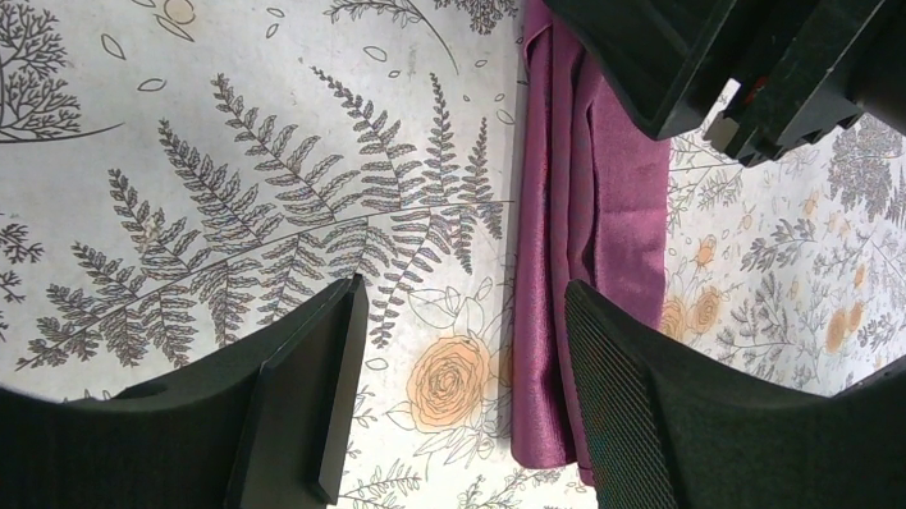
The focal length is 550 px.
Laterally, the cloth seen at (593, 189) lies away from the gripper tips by 0.052 metres right.
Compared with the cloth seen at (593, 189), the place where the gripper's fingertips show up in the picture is lower.
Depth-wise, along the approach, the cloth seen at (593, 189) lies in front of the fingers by 0.070 metres.
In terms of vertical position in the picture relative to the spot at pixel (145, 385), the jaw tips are further up.
